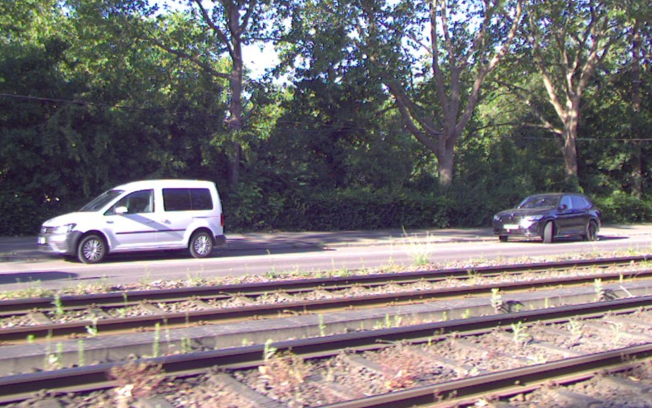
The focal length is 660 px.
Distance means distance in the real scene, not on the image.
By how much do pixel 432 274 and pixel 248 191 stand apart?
12.8 meters

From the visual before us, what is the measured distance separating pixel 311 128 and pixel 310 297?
21.4 metres

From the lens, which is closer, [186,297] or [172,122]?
[186,297]

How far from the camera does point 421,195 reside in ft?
93.3

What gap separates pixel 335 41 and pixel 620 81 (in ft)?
63.6

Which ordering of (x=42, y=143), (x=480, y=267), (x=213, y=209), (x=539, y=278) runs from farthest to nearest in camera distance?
(x=42, y=143) > (x=213, y=209) > (x=480, y=267) > (x=539, y=278)

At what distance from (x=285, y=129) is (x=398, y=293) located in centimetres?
1788

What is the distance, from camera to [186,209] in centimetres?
1533

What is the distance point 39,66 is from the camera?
61.7ft

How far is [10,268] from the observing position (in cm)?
1153

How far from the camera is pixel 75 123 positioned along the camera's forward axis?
69.4 feet

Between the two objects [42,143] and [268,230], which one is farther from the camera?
[268,230]

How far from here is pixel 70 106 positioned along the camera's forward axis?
18.9 metres

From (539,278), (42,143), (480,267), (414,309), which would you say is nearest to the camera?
(414,309)

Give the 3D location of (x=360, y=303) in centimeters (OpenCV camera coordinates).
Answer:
(40, 115, 813)

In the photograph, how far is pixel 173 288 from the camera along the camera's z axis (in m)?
8.35

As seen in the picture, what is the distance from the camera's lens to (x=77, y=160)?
1930 cm

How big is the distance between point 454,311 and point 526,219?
16.0 m

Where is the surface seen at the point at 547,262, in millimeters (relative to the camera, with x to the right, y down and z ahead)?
(4083, 1029, 13042)

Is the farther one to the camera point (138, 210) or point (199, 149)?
point (199, 149)

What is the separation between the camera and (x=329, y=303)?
7966mm

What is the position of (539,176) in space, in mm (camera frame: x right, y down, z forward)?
(10719, -1386, 35369)

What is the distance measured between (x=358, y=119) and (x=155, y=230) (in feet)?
60.3
